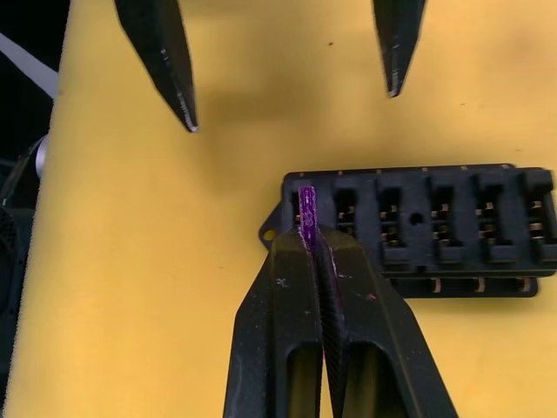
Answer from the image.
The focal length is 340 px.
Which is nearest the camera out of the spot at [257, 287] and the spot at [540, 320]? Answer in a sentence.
Looking at the spot at [257, 287] and the spot at [540, 320], what sits nearer the lens is the spot at [257, 287].
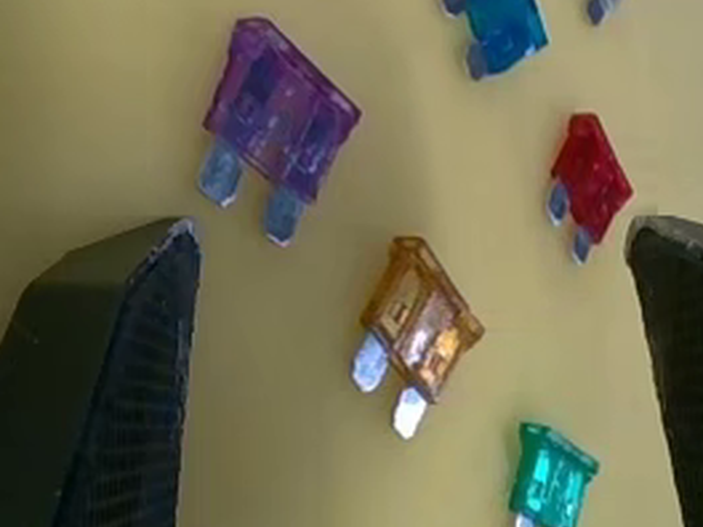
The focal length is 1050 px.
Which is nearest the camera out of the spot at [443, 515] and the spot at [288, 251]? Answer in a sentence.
Looking at the spot at [443, 515] and the spot at [288, 251], what sits nearer the lens is the spot at [288, 251].
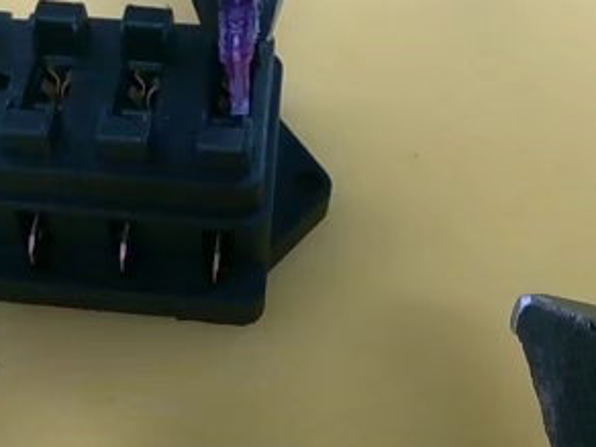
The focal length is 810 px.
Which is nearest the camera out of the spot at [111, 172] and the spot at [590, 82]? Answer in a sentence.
Looking at the spot at [111, 172] and the spot at [590, 82], what sits nearer the lens is the spot at [111, 172].
